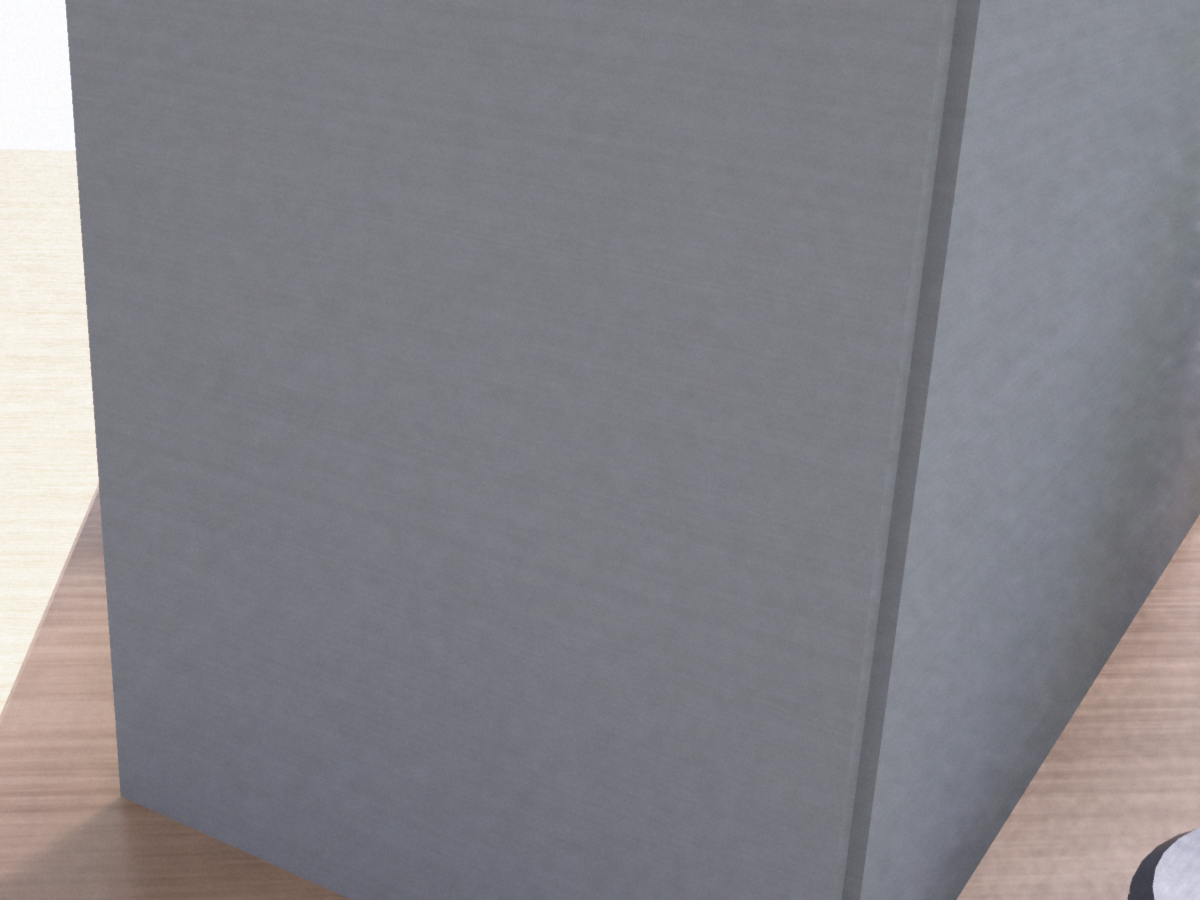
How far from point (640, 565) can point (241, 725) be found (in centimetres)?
12.0

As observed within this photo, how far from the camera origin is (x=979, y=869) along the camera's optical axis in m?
0.388

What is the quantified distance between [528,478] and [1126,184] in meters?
0.153

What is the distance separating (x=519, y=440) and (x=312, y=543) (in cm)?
6.1

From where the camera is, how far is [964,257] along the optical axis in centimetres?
26.4

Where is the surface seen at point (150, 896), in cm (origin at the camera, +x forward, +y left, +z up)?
(36.3, 10.0, -10.0)

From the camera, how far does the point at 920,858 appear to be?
33.5 centimetres

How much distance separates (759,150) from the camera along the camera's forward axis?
0.260m

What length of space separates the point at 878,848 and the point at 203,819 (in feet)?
0.548

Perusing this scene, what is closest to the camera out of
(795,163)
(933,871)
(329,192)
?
(795,163)

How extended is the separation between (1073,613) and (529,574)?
17.7cm

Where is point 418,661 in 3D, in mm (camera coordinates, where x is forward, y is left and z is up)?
(332, 37, -43)

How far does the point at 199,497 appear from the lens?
351 mm

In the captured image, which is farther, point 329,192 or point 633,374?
point 329,192

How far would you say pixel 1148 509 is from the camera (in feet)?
1.605

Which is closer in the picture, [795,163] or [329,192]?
[795,163]

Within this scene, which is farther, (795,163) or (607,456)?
(607,456)

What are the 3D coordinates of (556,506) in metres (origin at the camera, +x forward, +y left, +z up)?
(0.302, 0.008, -0.010)

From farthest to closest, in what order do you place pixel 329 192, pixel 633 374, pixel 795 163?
pixel 329 192, pixel 633 374, pixel 795 163

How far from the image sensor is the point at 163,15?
315mm

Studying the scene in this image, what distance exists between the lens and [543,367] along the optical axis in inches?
11.58

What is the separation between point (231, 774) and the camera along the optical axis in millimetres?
374

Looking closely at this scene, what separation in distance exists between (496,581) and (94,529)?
26.5 cm
